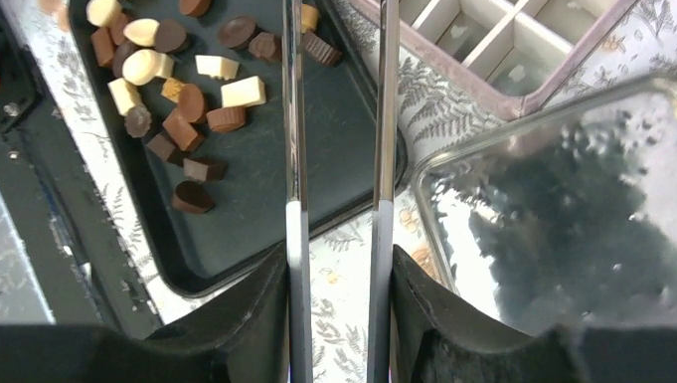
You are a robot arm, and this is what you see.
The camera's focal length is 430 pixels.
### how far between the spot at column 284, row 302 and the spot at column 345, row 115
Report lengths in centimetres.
I get 25.3 centimetres.

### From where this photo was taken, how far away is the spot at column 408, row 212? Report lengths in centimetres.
Approximately 32.7 centimetres.

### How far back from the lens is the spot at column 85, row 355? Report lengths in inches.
About 1.3 inches from the camera.

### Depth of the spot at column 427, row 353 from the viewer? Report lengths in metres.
Somewhere near 0.073 metres.

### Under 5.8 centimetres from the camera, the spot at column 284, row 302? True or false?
false

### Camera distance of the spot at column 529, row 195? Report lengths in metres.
I'd say 0.295 metres.

